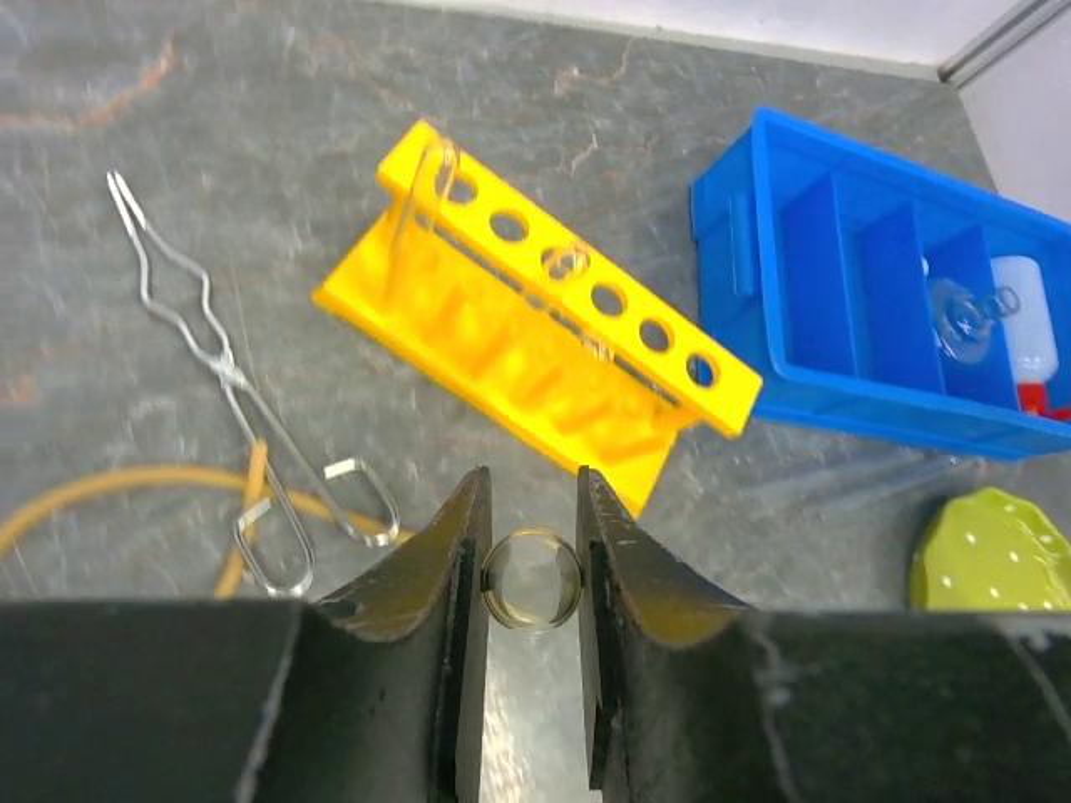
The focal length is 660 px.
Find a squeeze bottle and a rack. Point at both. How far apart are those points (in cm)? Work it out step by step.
Squeeze bottle: at (1024, 327), depth ≈ 53.7 cm
Rack: at (536, 343), depth ≈ 40.6 cm
Gap in the image plane ≈ 40.3 cm
Depth gap = 53.7 - 40.6 = 13.1 cm
Total distance = √(gap in the image plane² + depth gap²) = √(40.3² + 13.1²) = 42.4 cm
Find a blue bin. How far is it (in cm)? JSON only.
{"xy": [804, 285], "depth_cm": 49.8}
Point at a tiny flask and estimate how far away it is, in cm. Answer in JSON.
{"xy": [969, 320], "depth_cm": 49.7}
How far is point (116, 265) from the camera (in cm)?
34.1
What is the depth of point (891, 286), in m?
0.522
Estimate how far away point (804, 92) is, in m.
0.606
